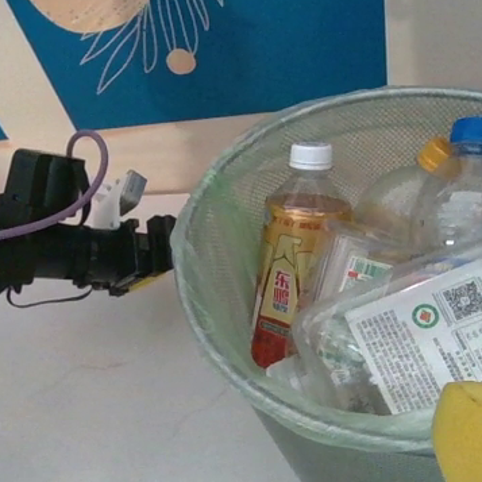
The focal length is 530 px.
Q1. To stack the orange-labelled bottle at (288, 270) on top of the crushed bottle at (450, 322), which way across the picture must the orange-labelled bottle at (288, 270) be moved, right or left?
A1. right

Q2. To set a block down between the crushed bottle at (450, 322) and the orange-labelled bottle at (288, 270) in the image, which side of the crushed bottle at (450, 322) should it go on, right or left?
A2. left

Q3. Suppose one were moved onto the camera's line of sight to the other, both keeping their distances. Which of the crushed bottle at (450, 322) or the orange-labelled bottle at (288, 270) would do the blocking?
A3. the crushed bottle

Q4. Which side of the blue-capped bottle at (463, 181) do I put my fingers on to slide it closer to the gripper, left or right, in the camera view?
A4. right

